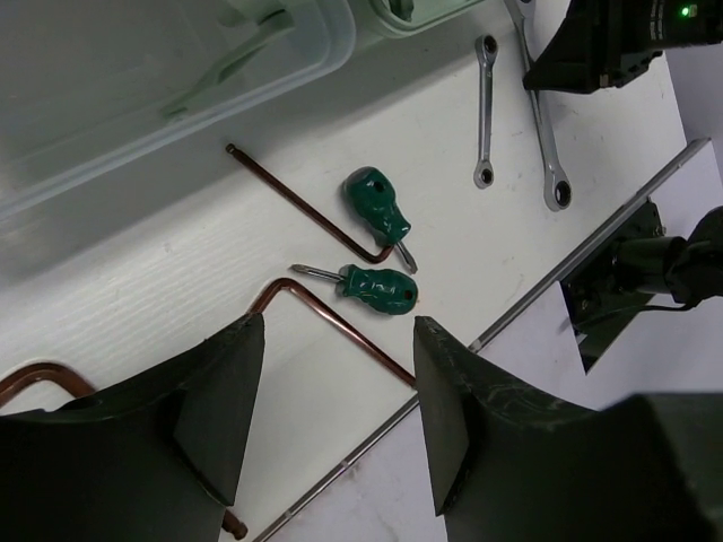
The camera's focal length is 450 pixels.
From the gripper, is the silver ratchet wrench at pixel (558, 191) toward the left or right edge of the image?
right
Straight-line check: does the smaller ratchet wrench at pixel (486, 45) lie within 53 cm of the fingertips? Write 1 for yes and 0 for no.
1
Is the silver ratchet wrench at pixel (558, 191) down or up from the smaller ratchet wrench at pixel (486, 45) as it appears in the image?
down
